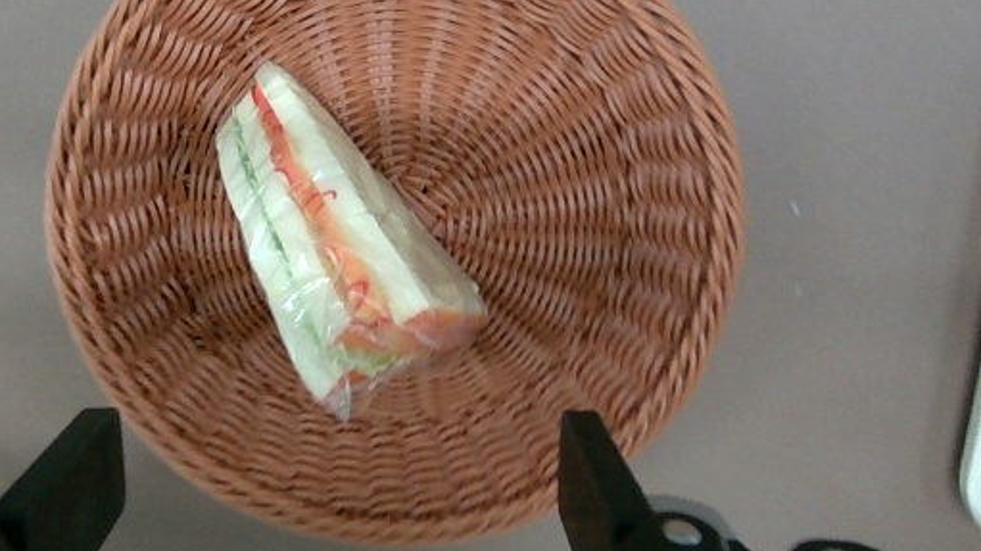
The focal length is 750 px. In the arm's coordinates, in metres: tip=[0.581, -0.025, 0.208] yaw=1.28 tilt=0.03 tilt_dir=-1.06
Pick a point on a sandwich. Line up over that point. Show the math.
Sandwich: at (336, 252)
Where the gripper would land: (370, 291)
Offset right in the picture ≈ -0.012 m
Offset up in the picture ≈ 0.010 m
Picture right, in the arm's axes = (cos(yaw), sin(yaw)) = (cos(1.28), sin(1.28)) = (0.287, 0.958)
Picture up, in the arm's axes = (-sin(yaw), cos(yaw)) = (-0.958, 0.287)
Move = offset right × picture right + offset up × picture up = -0.012 × (0.287, 0.958) + 0.010 × (-0.958, 0.287) = (-0.013, -0.009) m
New position = tip + move = (0.581, -0.025) + (-0.013, -0.009) = (0.568, -0.034) m
Distance to move = √((-0.013)² + (-0.009)²) = 0.016 m
Lined up to begin with (within 0.02 m)? 0.016 < 0.02, so yes
